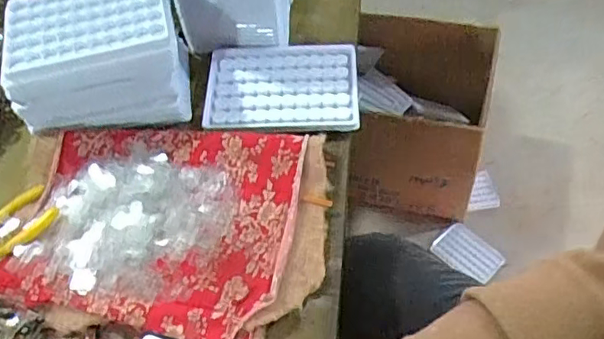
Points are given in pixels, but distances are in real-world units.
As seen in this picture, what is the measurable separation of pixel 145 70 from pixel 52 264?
156mm

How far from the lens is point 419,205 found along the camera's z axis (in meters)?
1.181

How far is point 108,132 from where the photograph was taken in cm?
45.5

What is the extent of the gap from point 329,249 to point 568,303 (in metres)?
0.169

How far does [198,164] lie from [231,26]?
0.141 metres

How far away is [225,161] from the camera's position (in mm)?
436

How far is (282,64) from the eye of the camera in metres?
0.503

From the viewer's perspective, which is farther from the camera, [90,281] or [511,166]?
[511,166]

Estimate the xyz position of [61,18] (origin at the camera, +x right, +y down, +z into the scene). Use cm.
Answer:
(-18.3, -11.5, 42.8)

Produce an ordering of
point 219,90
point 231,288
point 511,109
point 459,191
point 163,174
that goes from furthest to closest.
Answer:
point 511,109
point 459,191
point 219,90
point 163,174
point 231,288

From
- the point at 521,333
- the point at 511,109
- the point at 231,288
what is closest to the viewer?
the point at 521,333

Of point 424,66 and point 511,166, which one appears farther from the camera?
point 511,166

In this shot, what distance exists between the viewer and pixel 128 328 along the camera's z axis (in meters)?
0.376

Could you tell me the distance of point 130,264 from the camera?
1.285 ft

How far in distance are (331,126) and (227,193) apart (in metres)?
0.104

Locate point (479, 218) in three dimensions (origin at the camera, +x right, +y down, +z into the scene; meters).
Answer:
(0.379, 0.105, 1.203)

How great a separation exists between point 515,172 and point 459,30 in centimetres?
51.7

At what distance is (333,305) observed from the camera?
1.263 feet

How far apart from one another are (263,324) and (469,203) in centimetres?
90.6

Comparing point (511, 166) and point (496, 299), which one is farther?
point (511, 166)

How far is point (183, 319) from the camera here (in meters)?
0.369

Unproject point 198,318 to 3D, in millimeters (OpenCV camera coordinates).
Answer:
(-68, 98, 370)

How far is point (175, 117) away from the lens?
0.477 metres
